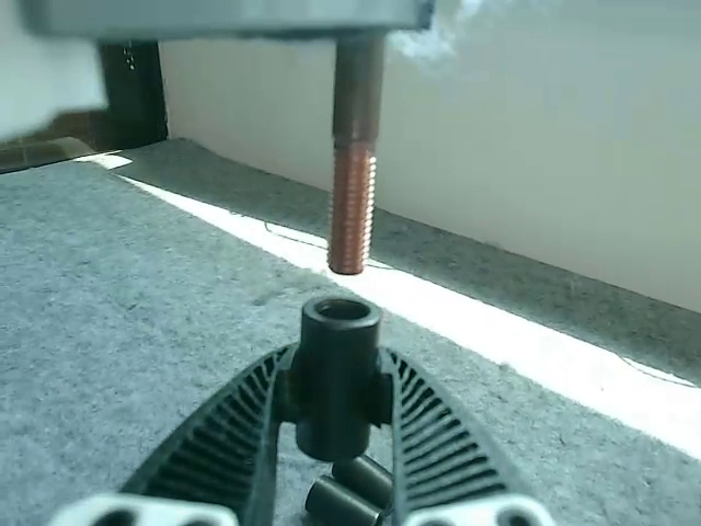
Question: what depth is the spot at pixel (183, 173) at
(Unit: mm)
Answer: Roughly 636 millimetres

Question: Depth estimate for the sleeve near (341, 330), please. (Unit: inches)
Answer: Roughly 4.3 inches

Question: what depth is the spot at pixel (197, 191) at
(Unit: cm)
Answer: Roughly 58.9 centimetres

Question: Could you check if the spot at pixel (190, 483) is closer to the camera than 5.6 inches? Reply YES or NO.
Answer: YES

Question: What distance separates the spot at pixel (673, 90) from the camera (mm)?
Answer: Roughly 376 millimetres

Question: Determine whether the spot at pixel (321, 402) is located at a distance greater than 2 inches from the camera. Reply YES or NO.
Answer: YES

